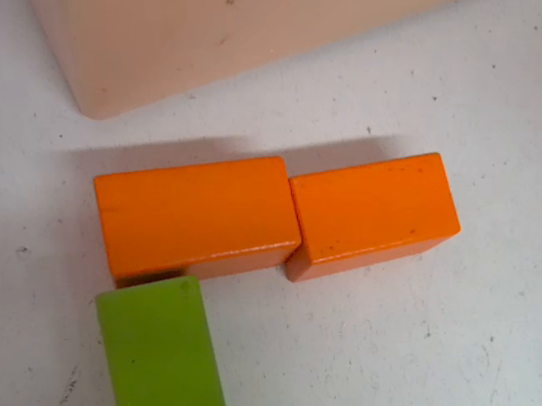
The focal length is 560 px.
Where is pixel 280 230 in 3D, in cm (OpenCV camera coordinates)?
(0.4, 0.9, 17.6)

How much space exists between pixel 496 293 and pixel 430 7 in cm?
11.7

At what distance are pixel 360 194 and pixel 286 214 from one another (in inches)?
1.04

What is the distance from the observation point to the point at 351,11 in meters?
0.212

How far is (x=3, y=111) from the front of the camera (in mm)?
198

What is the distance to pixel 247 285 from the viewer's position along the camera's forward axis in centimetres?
19.6

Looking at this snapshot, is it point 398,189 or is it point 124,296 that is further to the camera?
point 398,189

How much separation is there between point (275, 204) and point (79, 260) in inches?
2.63

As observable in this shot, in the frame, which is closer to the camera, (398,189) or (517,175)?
(398,189)

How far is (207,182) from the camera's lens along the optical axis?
0.176 m

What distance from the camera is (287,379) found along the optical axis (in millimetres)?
189

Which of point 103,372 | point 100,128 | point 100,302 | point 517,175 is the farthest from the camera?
point 517,175

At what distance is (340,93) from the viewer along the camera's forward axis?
0.751ft

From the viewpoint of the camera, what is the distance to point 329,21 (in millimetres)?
211

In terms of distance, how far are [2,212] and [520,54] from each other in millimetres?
221

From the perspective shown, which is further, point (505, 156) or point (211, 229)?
point (505, 156)

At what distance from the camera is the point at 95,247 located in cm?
19.0

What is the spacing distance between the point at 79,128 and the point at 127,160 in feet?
0.059

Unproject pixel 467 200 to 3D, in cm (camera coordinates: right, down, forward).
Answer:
(8.2, 0.0, 22.8)

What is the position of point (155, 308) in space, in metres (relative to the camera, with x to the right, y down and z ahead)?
(-0.032, 0.029, 0.160)

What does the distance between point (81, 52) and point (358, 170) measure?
88 mm

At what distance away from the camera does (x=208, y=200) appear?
0.174 metres

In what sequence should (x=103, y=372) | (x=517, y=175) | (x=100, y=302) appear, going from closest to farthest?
1. (x=100, y=302)
2. (x=103, y=372)
3. (x=517, y=175)
